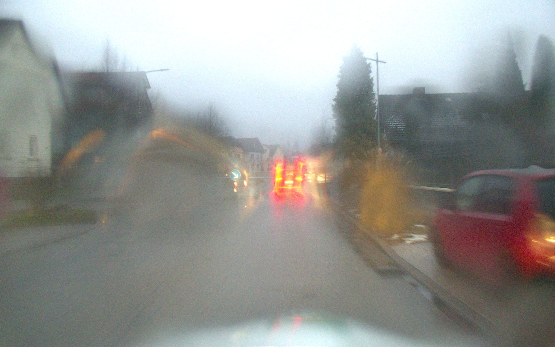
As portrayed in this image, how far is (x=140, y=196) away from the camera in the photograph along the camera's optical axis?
26.7 meters

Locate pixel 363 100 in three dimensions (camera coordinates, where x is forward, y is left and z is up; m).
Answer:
(37.51, -6.56, 5.39)

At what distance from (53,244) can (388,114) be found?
3442 cm

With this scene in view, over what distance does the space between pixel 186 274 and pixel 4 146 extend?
24.5m

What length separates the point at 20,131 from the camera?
27969 millimetres

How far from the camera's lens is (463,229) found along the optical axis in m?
6.31

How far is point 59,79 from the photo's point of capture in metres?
48.1

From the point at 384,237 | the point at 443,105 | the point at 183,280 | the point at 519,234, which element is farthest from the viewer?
the point at 443,105

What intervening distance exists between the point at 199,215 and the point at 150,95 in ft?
41.2

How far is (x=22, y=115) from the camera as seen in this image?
28.1 meters

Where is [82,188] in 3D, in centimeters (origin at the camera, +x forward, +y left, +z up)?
(3255, 1392, -121)

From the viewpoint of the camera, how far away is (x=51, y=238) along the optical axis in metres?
11.5

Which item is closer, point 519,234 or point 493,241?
point 519,234

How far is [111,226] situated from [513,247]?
37.7 feet

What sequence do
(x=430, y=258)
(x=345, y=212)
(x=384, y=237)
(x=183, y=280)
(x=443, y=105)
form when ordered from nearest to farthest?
(x=183, y=280)
(x=430, y=258)
(x=384, y=237)
(x=345, y=212)
(x=443, y=105)

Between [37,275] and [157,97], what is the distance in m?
20.9

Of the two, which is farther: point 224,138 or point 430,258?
point 224,138

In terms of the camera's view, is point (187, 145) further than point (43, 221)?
Yes

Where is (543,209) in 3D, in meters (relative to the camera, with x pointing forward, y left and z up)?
(4.59, -2.57, -0.36)

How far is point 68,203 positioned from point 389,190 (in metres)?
12.7

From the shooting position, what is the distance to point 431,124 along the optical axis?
39.8 meters

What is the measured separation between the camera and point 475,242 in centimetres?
588

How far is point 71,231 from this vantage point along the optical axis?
13.2m
